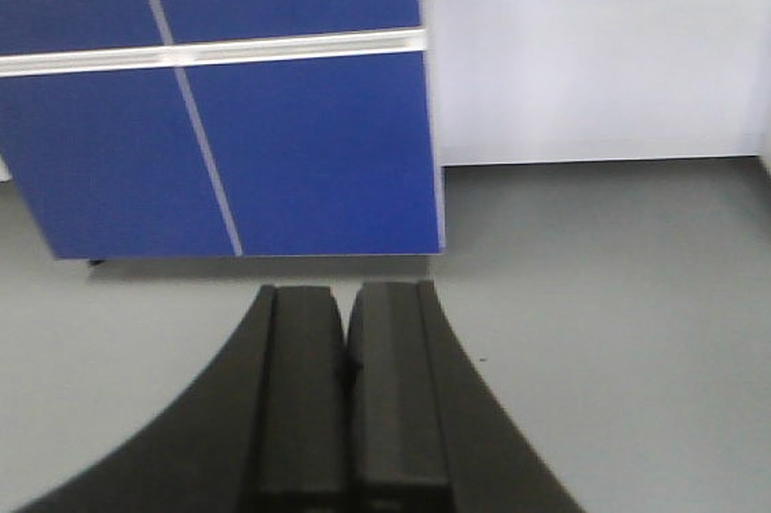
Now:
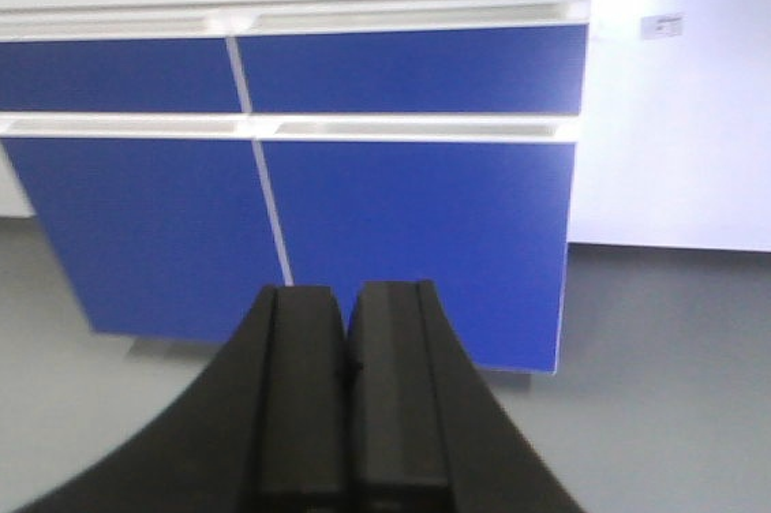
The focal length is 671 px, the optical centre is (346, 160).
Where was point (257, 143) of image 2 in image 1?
[179, 71]
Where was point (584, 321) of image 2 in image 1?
[468, 221]
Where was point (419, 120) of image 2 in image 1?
[303, 41]
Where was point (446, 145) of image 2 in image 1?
[327, 60]
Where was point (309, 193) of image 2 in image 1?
[223, 112]
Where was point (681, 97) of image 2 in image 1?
[528, 27]
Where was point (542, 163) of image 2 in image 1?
[400, 69]
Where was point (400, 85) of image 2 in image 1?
[285, 12]
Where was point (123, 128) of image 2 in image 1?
[63, 67]
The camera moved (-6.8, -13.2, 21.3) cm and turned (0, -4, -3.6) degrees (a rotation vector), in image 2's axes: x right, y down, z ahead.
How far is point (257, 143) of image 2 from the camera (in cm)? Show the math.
Match in image 1: (179, 71)
Lens distortion: small
Corrected for the turn = (179, 71) rotated by (0, 4, 3.6) degrees = (234, 64)
Shift in y = 64 - 143 = -79 px
Pixels from centre = 64 - 160 = -96 px
Depth = (focal length * move down - pixels from centre * move ahead) / shift = (671 * (-13.2) - (-96) * 21.3) / (-79) = (-8857.2 - (-2044.8)) / (-79) = -6812.4 / (-79) = 86.2 cm
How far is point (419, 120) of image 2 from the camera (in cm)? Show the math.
Match in image 1: (303, 41)
Lens distortion: small
Corrected for the turn = (303, 41) rotated by (0, 4, 3.6) degrees = (357, 40)
Shift in y = 40 - 120 = -80 px
Pixels from centre = 40 - 160 = -120 px
Depth = (focal length * move down - pixels from centre * move ahead) / shift = (671 * (-13.2) - (-120) * 21.3) / (-80) = (-8857.2 - (-2556)) / (-80) = -6301.2 / (-80) = 78.8 cm
